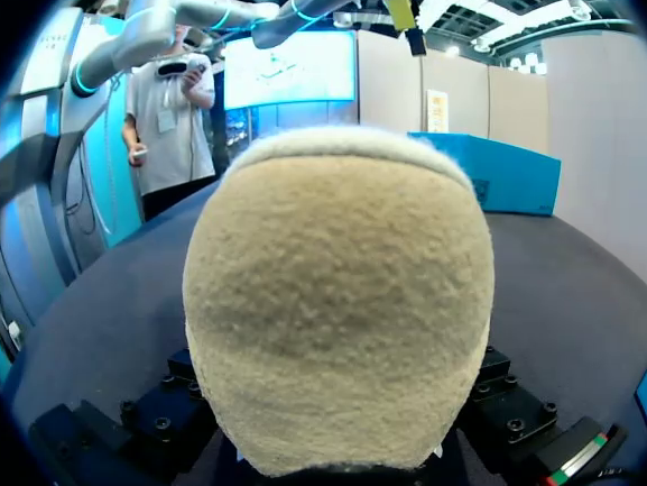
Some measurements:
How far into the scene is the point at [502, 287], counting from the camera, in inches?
6.9in.

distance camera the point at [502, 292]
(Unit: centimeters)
16.9cm.

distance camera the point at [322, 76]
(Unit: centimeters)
151.9cm.

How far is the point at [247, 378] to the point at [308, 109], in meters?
2.040m.

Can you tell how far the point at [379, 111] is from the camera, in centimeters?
175.0cm.

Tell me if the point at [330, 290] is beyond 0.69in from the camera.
Yes.

